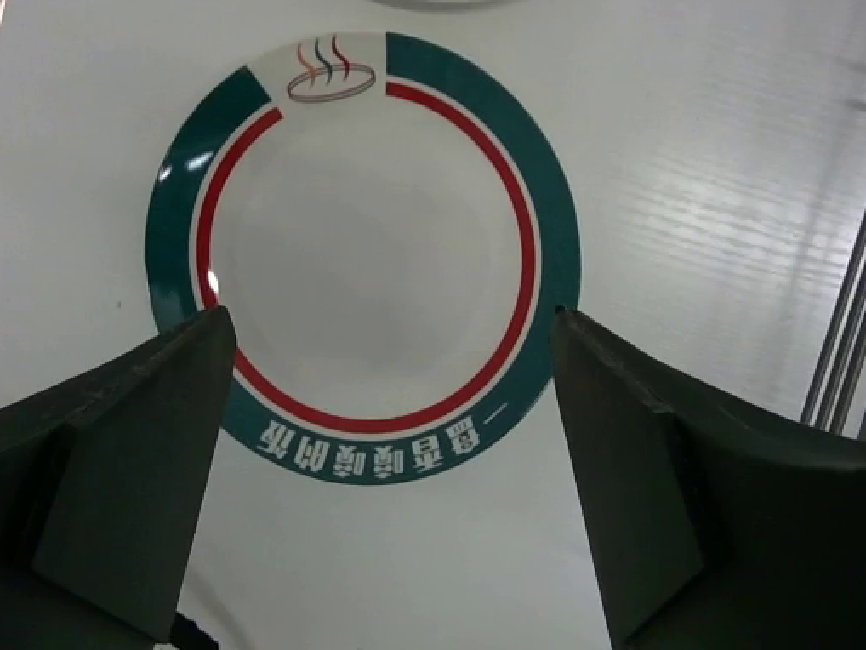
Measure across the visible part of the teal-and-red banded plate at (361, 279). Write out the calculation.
Actual span ≈ 21.0 cm
Opposite edges: (244, 69), (492, 445)
Apparent span = √((492 - 244)² + (445 - 69)²) = 450 px
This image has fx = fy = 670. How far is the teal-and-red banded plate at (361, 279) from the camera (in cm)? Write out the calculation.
Distance from the camera = focal length · actual span / apparent span = 670 · 21.0 / 450 = 31.3 cm
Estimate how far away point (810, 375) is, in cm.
27.5
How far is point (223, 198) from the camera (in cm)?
32.2
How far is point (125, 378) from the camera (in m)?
0.100
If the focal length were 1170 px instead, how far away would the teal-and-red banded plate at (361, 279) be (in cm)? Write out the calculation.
Distance from the camera = focal length · actual span / apparent span = 1170 · 21.0 / 450 = 54.6 cm
